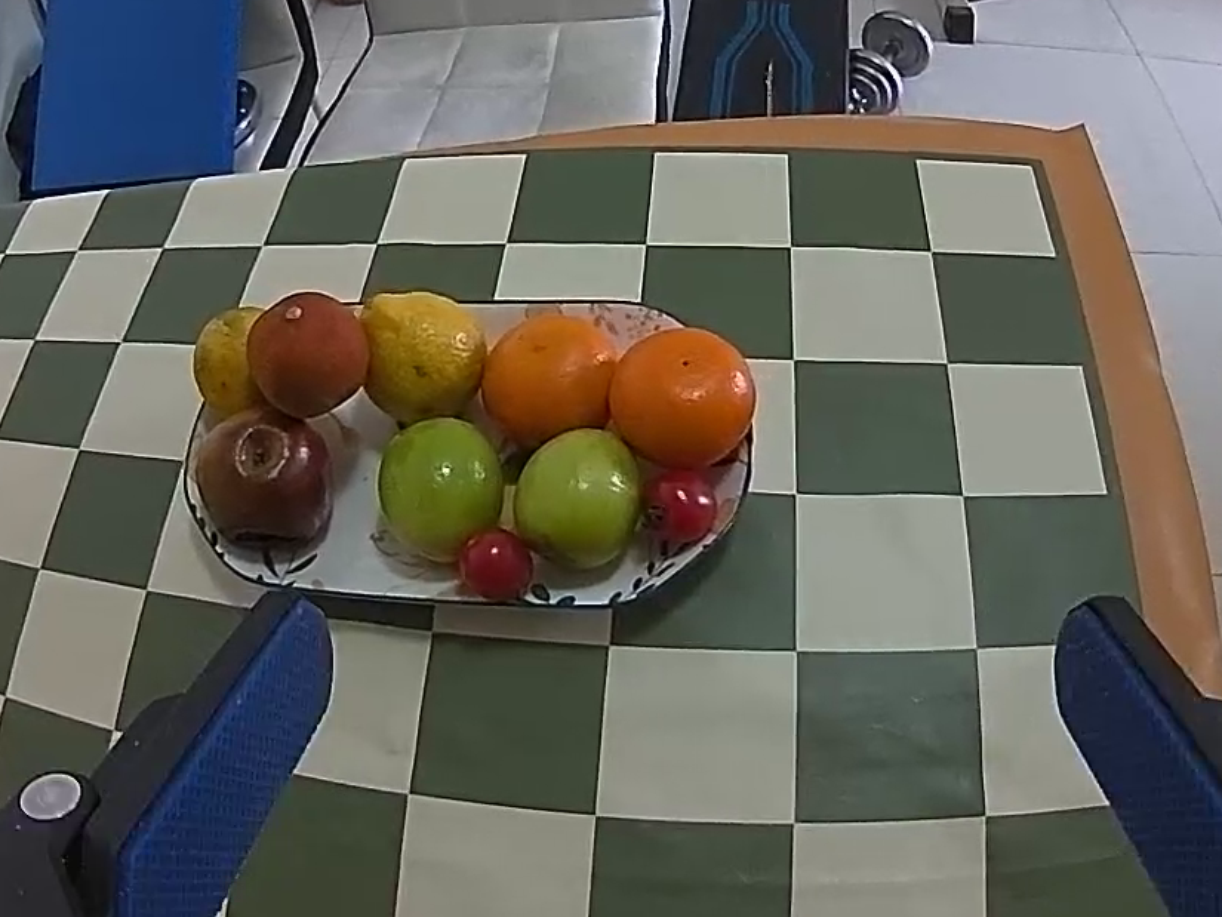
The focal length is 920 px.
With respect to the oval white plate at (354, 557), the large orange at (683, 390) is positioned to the right in the frame.
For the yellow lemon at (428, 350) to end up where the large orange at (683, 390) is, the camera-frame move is 114 mm right, 16 mm down and 18 mm back.
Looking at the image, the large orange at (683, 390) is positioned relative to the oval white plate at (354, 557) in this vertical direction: up.
